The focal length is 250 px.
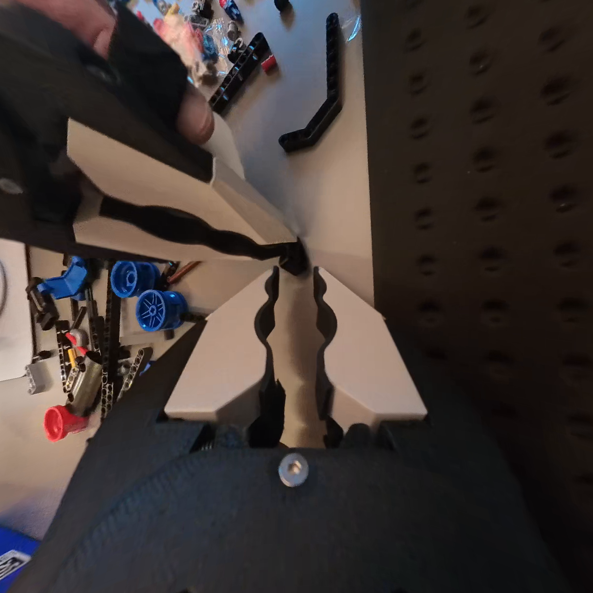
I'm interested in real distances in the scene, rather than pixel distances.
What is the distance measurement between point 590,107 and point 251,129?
17.1cm

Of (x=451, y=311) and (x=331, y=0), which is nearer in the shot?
(x=451, y=311)

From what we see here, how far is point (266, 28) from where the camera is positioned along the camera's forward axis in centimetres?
17.3

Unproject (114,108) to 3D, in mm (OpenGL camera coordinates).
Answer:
(-50, 52, -68)

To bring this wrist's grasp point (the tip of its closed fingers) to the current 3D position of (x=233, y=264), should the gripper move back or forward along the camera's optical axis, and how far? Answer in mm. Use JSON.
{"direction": "forward", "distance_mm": 27}

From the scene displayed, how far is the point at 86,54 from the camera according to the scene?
0.064 meters

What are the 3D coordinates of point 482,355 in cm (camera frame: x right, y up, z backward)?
(7.8, -2.5, -10.5)

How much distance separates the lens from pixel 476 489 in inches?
1.96

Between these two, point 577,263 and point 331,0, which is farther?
point 331,0

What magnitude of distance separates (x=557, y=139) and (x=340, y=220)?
93 millimetres

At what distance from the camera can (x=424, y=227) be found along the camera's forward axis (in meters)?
0.115

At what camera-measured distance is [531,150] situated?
0.329 feet

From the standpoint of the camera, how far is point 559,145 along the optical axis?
3.81 inches

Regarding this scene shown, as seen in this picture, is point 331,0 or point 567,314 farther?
point 331,0

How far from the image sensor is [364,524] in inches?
1.66

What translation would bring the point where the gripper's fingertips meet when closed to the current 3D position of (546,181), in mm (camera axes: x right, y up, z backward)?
(99, 30, 54)

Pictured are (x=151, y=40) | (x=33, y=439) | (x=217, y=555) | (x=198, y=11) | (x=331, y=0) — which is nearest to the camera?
(x=217, y=555)

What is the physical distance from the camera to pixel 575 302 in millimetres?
94

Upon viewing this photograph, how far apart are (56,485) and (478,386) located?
38.2 cm

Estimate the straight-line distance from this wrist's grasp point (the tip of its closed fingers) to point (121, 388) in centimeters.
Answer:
18.2

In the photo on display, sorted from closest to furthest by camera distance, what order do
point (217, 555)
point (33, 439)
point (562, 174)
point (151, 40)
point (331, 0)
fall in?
point (217, 555) < point (151, 40) < point (562, 174) < point (331, 0) < point (33, 439)

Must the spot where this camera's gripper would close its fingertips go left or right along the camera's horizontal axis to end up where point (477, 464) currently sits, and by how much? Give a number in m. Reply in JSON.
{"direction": "right", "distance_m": 0.039}

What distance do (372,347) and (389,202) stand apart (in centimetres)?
7.9

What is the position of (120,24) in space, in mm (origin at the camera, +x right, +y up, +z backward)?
(-49, 76, -70)

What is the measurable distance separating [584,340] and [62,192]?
20.9 cm

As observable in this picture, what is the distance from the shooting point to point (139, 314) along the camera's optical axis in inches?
7.34

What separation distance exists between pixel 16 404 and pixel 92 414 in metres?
0.142
